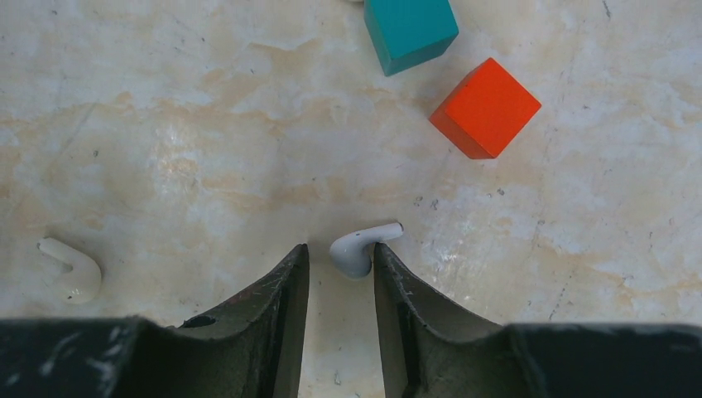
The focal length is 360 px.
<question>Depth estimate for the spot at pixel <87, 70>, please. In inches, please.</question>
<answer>Approximately 5.7 in.</answer>
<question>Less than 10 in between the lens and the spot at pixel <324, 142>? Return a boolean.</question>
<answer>True</answer>
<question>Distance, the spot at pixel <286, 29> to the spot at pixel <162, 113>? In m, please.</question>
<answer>Straight line: 0.061 m.</answer>
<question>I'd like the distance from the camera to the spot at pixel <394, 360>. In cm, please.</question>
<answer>It's 8.6 cm away.</answer>
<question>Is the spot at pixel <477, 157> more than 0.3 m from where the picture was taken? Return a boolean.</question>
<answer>False</answer>
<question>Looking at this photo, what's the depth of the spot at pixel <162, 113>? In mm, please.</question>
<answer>It's about 147 mm away.</answer>
